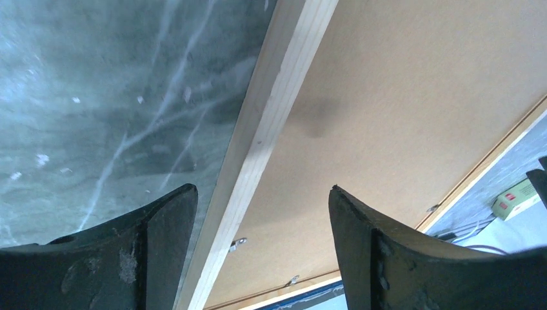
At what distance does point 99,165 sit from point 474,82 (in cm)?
25.5

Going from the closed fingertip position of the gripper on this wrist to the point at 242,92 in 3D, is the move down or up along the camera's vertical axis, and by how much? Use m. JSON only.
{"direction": "up", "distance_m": 0.050}

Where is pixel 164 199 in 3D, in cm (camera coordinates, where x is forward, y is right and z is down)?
(11.4, -4.4, 1.8)

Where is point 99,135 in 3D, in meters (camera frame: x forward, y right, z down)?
(0.122, -0.077, -0.009)

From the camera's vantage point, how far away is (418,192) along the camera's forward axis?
0.310 meters

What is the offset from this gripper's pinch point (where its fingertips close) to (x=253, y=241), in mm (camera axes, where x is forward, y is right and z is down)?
(75, -9, 51)

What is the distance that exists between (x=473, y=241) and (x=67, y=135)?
910 millimetres

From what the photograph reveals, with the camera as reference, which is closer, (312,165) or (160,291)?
(160,291)

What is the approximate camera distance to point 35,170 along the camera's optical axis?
120mm

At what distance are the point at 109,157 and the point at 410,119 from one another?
19.5cm

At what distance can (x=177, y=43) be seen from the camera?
11.1cm

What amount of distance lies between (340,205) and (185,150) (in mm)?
84

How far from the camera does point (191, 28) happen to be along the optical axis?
0.110 m

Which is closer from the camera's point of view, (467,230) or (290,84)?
(290,84)

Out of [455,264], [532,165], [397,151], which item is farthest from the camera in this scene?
[532,165]

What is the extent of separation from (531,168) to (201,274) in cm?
60.9

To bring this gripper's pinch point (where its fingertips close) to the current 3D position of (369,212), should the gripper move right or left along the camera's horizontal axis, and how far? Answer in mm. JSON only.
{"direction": "right", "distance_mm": 42}

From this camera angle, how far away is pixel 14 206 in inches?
5.01

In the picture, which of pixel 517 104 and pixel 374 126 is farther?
pixel 517 104

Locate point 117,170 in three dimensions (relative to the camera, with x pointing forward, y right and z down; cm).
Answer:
(13.8, -7.8, 0.7)

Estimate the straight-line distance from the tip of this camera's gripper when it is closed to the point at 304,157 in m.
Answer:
0.046

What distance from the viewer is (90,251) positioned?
0.206 ft

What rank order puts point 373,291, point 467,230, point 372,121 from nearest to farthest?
point 373,291, point 372,121, point 467,230

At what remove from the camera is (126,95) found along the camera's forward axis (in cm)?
11.6

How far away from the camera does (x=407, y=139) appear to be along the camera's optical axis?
222 mm

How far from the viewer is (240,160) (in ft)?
0.479

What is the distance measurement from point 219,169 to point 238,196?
19mm
